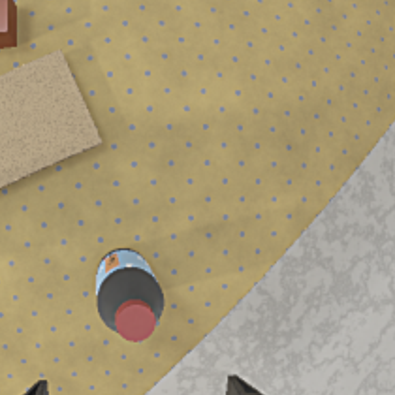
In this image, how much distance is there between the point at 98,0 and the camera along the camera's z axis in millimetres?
420

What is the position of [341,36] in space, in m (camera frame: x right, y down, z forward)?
(0.198, -0.218, 0.495)

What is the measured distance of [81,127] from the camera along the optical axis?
1.322 feet

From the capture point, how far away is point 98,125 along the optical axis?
42.7cm

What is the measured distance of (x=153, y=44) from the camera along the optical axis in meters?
0.437

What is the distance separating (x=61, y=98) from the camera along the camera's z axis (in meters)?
0.396

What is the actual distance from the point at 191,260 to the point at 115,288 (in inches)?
6.11

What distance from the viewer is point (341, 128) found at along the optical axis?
498 millimetres

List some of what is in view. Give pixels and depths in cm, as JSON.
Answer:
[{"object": "bottle", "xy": [128, 292], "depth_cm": 30.8}, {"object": "box", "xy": [2, 132], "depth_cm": 38.3}]

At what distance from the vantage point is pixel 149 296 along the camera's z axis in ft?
1.032

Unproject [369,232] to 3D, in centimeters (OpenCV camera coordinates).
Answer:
(60.3, 9.1, 132.5)

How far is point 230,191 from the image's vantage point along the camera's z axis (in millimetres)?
466
